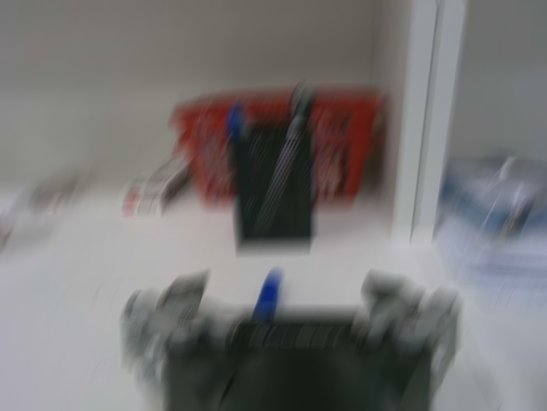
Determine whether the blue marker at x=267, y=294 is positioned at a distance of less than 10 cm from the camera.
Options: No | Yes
No
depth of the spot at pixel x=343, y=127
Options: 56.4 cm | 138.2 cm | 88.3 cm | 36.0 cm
36.0 cm
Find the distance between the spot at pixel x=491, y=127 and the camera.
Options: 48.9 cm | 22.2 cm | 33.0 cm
48.9 cm
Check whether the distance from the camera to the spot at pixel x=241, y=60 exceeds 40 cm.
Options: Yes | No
Yes
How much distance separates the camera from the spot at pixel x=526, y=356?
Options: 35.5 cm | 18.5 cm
18.5 cm
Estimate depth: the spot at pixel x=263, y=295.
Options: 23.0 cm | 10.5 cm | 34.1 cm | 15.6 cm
23.0 cm
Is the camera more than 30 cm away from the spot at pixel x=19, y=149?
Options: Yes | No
Yes
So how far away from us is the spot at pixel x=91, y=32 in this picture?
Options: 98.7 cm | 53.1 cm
53.1 cm
